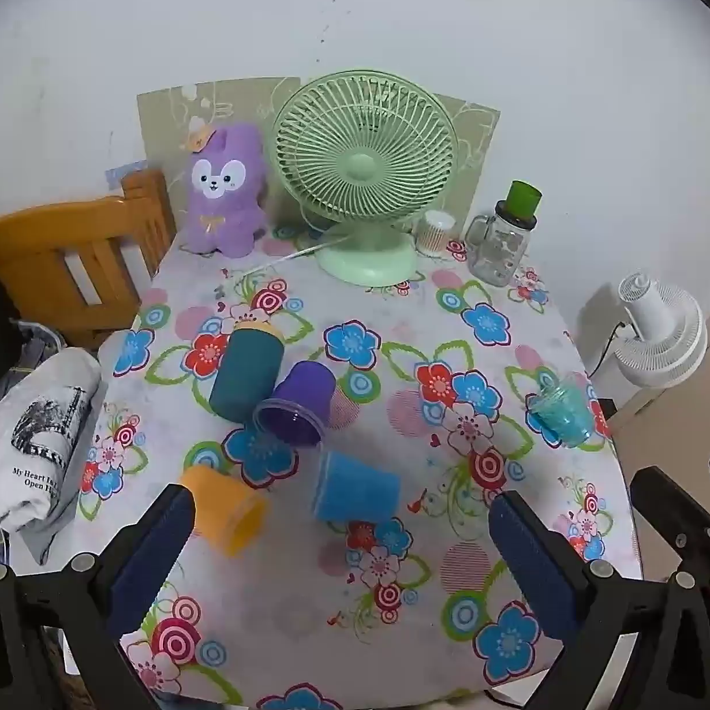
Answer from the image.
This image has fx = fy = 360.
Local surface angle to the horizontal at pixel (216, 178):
55 deg
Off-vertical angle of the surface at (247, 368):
82 deg
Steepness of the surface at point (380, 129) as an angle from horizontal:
84 deg
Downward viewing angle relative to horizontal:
51 deg
